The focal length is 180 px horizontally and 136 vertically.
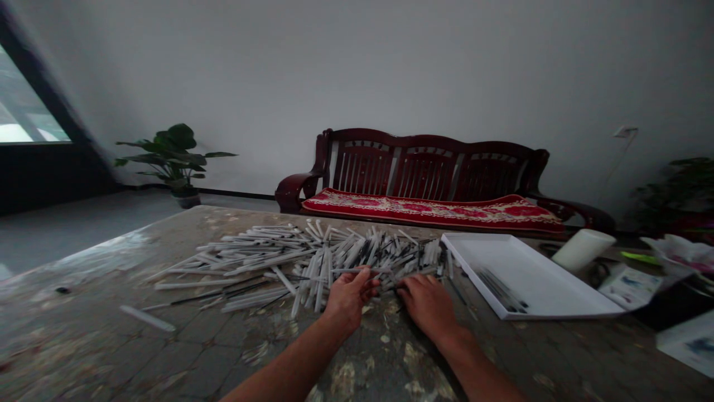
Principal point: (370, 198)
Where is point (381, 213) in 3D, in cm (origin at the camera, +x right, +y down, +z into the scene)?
(6.2, 11.4, 100.6)

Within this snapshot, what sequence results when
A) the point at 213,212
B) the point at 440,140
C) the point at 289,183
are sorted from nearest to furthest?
the point at 213,212 < the point at 289,183 < the point at 440,140

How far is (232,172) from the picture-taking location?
1492 mm

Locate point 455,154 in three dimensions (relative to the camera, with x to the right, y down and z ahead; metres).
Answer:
(0.661, -0.455, 1.374)

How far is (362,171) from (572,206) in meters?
1.42

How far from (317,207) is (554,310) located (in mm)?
984

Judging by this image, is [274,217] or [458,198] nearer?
[274,217]

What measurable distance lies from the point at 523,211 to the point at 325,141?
1.54 m

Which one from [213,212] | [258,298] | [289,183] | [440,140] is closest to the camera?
[258,298]

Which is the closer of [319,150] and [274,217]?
[274,217]

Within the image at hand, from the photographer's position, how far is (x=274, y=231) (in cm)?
55.0

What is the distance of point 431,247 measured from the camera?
54.3 cm

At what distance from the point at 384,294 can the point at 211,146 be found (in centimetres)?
194.5

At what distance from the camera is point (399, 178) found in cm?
144.1

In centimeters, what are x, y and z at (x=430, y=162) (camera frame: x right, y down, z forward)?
(48.0, -38.7, 140.7)

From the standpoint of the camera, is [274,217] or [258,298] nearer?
[258,298]

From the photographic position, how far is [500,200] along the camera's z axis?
1421 mm

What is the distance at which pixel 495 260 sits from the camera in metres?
0.51

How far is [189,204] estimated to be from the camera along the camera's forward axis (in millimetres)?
1540

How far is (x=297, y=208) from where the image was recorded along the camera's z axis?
3.251 ft

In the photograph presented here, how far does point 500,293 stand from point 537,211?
113.6 centimetres

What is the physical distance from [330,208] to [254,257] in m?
0.60

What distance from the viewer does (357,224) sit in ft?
2.18
